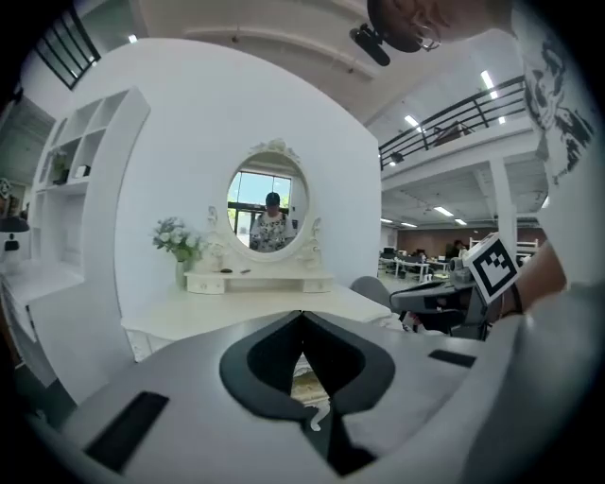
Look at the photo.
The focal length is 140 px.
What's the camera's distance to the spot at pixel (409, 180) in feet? About 7.9 ft.
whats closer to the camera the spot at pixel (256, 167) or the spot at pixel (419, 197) The spot at pixel (256, 167) is closest.
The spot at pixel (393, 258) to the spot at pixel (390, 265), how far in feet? Looks like 1.5 ft.
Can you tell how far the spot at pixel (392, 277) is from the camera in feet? Estimated at 16.9 ft.
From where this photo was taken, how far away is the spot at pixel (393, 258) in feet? 18.2 ft or so.
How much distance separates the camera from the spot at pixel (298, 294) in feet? I'd say 2.3 ft.
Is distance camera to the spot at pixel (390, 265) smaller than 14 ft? No.
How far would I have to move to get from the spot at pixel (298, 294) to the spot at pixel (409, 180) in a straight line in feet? That's roughly 10.6 ft.
